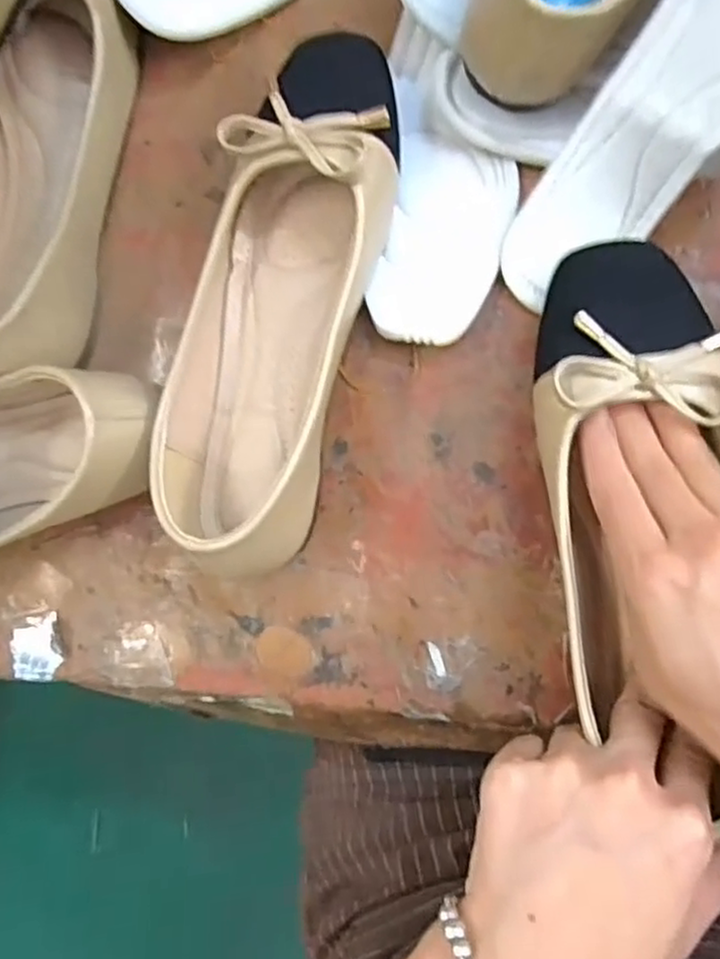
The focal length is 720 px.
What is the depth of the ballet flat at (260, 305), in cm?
32.2
